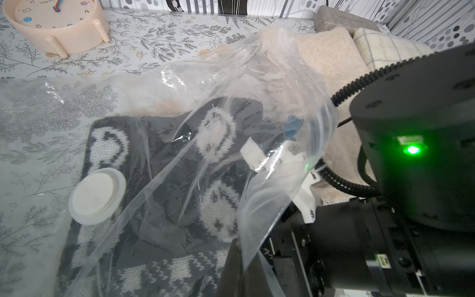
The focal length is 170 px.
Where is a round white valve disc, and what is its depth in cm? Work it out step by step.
Location: (96, 195)
Endpoints: (79, 182), (116, 209)
Apparent span = sqrt((116 - 79)^2 + (209 - 182)^2) = 46 px
True span: about 5.2 cm
Depth = focal length * true span / apparent span = 170 * 5.2 / 46 = 19.2 cm
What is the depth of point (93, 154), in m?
0.21
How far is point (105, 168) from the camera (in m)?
0.20
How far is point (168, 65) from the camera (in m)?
0.30
